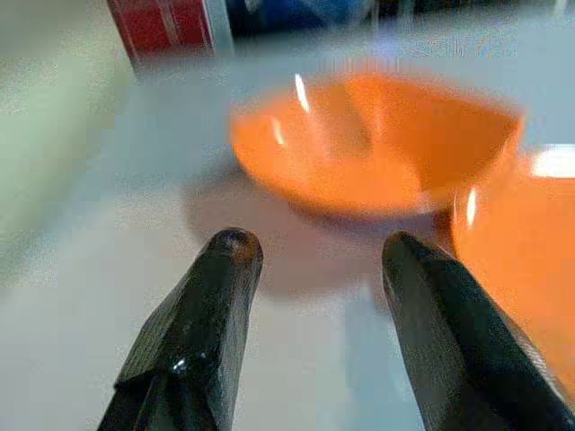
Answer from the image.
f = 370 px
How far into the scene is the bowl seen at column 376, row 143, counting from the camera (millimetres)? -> It's roughly 309 millimetres from the lens.
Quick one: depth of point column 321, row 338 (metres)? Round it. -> Point column 321, row 338 sits about 0.19 metres away.
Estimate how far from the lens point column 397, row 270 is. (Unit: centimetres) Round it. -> The depth is 9 centimetres.
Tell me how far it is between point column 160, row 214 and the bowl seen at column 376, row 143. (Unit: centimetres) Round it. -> My estimate is 19 centimetres.
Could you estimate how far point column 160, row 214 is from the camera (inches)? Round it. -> Looks like 11 inches.
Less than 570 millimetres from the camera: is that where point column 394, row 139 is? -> yes
